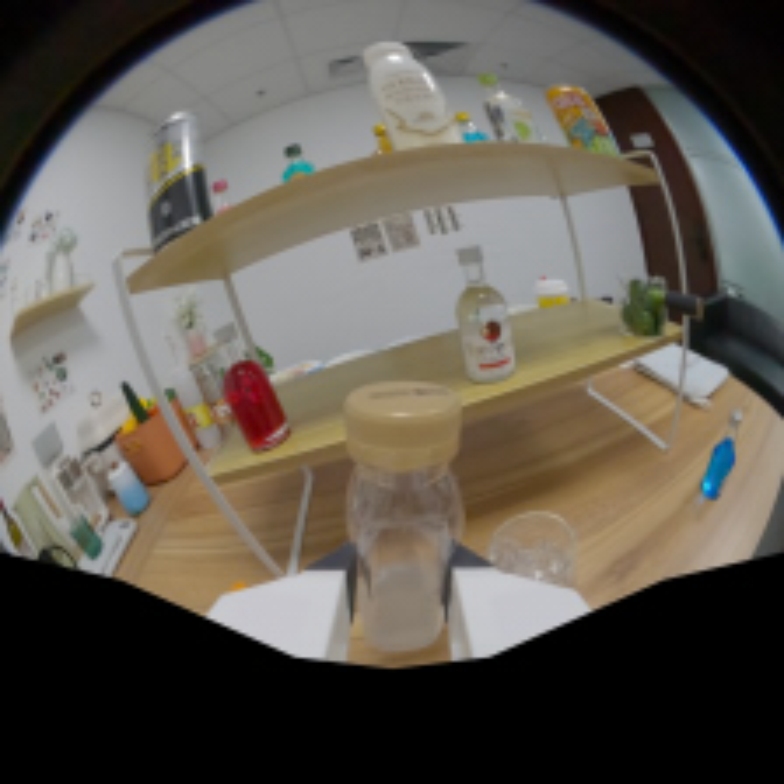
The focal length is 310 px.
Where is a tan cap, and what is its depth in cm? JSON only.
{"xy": [393, 425], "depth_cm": 7.7}
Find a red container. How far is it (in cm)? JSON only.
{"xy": [250, 393], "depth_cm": 20.4}
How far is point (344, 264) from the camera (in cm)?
183.6
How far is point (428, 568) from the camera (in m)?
0.09
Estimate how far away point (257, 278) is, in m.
1.81
